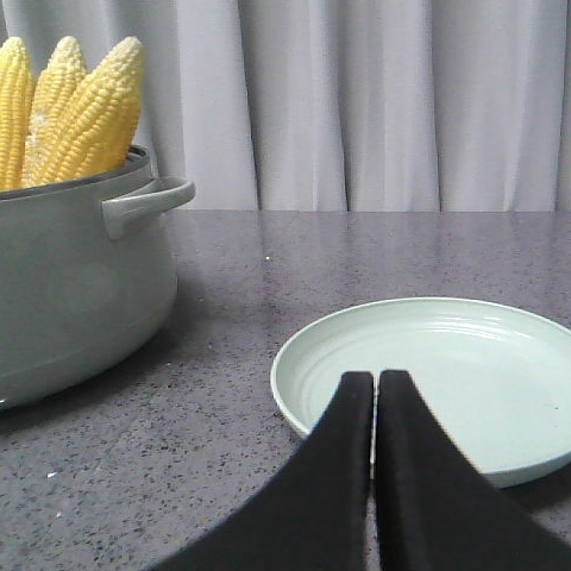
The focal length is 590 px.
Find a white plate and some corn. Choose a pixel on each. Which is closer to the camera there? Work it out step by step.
White plate: at (524, 395), depth: about 35.4 cm
Corn: at (63, 74), depth: about 44.8 cm
Compare the depths: 35.4 < 44.8
Answer: white plate
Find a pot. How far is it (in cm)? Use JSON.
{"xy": [85, 262], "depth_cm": 34.6}
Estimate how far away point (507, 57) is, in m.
0.740
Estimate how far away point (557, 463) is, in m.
0.275
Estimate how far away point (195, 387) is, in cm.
38.5
